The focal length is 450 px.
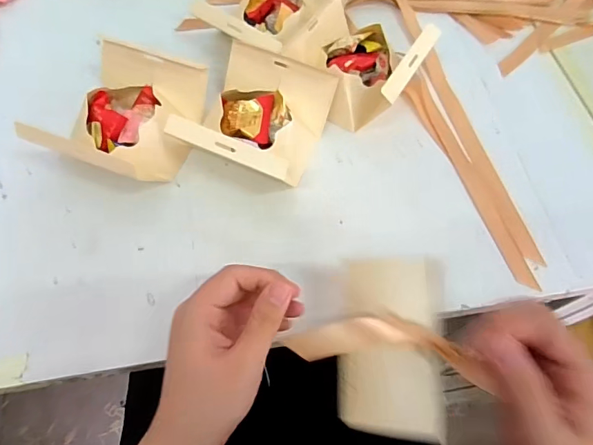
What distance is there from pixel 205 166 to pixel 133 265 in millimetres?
129

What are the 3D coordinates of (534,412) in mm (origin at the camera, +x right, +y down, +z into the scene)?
(144, 115, 277)

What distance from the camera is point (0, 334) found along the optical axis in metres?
0.399

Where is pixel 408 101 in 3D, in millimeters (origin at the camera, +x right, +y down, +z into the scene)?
(134, -146, 544)

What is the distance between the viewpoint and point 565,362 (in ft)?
0.946

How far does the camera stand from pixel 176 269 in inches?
17.16

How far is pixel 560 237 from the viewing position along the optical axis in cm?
47.4

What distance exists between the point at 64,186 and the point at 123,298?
146mm

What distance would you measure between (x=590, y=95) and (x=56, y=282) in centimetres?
64.6

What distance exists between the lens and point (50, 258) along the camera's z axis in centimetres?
43.2

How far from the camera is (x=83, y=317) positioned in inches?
16.18

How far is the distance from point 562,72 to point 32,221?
649 millimetres

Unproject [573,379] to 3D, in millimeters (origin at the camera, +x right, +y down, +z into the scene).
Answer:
(173, 98, 286)

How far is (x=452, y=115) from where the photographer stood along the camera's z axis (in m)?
0.541

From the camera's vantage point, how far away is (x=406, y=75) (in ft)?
1.540

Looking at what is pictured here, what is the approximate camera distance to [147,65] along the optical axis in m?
0.488

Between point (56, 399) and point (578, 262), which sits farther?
point (56, 399)

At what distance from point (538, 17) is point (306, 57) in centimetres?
34.9

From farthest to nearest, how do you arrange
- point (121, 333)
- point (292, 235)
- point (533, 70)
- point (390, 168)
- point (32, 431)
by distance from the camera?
point (32, 431) → point (533, 70) → point (390, 168) → point (292, 235) → point (121, 333)

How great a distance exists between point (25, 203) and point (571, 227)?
0.570m

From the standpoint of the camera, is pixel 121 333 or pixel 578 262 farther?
pixel 578 262

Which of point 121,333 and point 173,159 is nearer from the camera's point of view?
point 121,333

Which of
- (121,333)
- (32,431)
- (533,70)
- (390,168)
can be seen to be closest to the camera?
(121,333)
